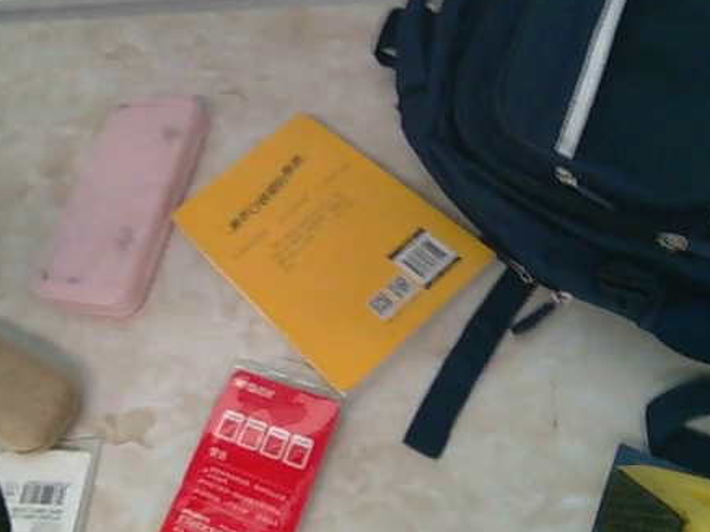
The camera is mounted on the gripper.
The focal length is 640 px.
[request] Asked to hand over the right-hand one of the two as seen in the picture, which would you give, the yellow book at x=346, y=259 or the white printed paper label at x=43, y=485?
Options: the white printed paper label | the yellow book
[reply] the yellow book
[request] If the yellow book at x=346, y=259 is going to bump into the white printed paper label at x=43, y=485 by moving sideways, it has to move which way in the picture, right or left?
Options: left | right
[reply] left
